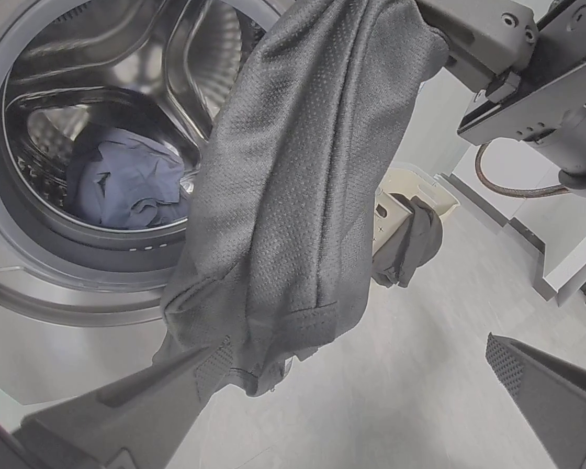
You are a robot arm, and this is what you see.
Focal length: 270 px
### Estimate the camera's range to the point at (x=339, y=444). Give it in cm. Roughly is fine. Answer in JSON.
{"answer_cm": 51}

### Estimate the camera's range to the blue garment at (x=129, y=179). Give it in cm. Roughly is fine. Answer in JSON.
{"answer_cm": 34}

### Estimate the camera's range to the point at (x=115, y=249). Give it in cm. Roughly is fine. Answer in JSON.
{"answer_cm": 32}

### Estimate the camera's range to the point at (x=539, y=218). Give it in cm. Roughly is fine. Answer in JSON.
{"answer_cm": 176}

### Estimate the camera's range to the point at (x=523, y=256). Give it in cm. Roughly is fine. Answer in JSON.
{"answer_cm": 162}

